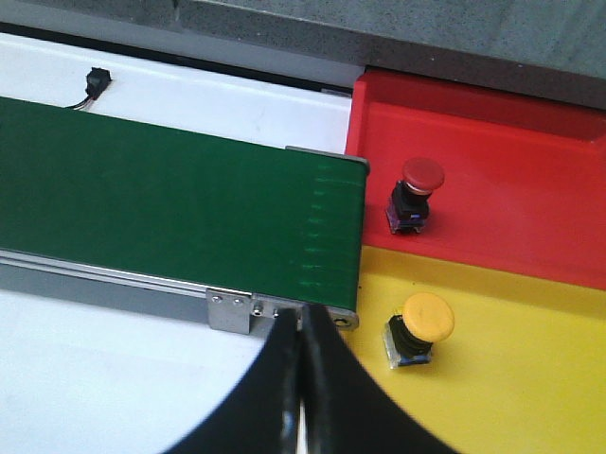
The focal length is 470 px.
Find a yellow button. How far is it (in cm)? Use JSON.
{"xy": [428, 316], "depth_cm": 33.5}
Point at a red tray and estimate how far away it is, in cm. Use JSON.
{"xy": [518, 207], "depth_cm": 50.0}
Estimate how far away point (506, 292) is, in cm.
42.7
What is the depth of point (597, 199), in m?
0.520
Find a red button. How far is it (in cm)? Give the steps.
Location: (421, 172)
Edges: (402, 169), (443, 178)
Size in the image = sqrt((443 - 402)^2 + (178 - 169)^2) = 42 px
Actual size ≈ 3.6 cm
Distance = focal length * actual size / size in the image = 470 * 3.6 / 42 = 40.3 cm
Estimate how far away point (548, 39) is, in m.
0.531
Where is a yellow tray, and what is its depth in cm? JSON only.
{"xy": [514, 383], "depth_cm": 38.7}
